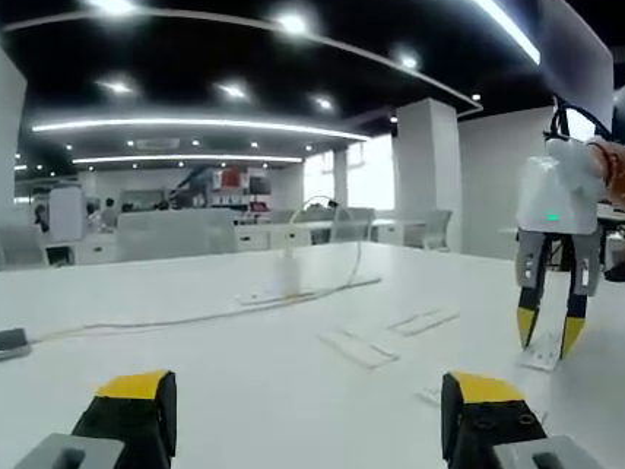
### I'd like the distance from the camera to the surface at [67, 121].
3.6 meters from the camera.

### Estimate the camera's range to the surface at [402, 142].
Its depth is about 4.6 meters.

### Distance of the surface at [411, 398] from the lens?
0.2 meters.

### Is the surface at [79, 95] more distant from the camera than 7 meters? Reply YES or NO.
NO

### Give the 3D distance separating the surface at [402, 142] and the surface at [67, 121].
Straight line: 5.5 meters.

